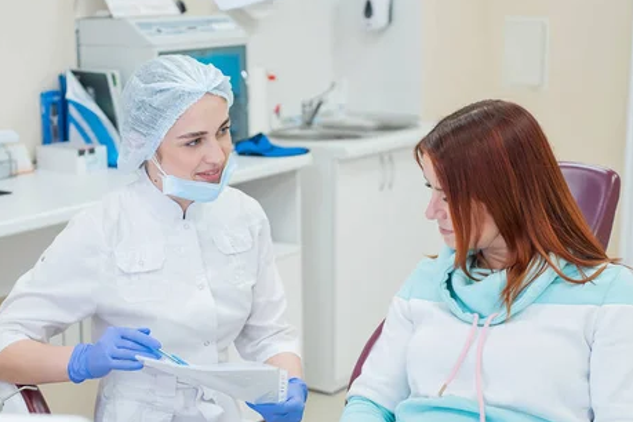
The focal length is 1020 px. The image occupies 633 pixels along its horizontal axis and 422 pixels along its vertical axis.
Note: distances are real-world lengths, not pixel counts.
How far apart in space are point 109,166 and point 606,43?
240cm

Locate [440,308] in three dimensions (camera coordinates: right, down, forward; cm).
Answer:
(19, 15, 160)

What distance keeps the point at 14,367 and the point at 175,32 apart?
174cm

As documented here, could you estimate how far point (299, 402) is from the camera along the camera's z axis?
1754 mm

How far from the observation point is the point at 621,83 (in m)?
4.46

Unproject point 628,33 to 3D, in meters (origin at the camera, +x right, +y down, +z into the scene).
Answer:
(1.34, -0.76, 4.42)

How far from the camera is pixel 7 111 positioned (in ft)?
9.95

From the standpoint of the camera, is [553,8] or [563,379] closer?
[563,379]

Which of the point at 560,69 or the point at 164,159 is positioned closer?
the point at 164,159

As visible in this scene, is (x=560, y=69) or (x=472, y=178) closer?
(x=472, y=178)

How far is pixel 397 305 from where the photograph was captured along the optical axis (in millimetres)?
1643

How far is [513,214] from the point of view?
1541 millimetres

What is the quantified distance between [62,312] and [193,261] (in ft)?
0.82

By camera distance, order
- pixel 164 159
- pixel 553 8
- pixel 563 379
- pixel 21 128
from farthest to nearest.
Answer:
1. pixel 553 8
2. pixel 21 128
3. pixel 164 159
4. pixel 563 379

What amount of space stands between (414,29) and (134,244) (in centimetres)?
261

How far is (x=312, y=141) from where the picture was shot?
359 centimetres

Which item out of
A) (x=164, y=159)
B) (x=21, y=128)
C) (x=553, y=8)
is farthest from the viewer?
(x=553, y=8)

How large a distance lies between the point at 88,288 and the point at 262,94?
6.81ft

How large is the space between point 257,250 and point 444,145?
515mm

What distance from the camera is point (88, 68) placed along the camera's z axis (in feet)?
10.5

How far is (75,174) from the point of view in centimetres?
301

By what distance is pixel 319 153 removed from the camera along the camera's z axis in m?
3.45

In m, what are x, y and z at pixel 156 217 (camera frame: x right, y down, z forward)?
(-0.29, 0.01, 1.84)
